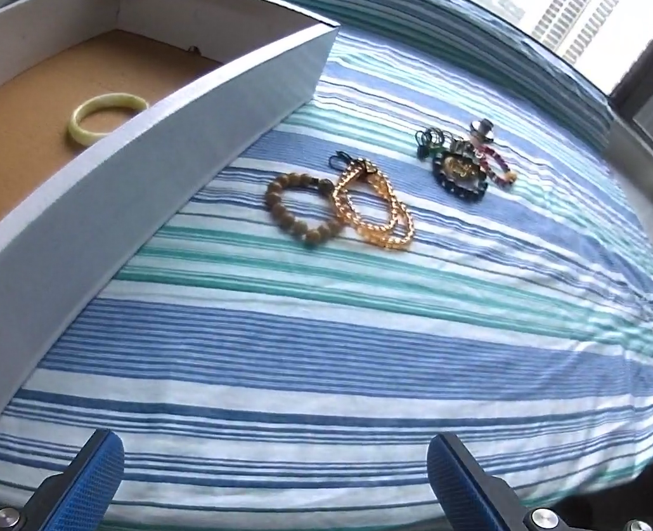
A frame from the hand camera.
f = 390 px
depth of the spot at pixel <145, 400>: 7.5 in
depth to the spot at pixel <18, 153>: 9.9 in
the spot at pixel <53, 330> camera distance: 7.2 in
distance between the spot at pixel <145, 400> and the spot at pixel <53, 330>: 2.7 in
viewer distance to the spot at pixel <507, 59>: 27.3 in
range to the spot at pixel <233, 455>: 7.6 in
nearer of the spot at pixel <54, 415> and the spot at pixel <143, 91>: The spot at pixel <54, 415>
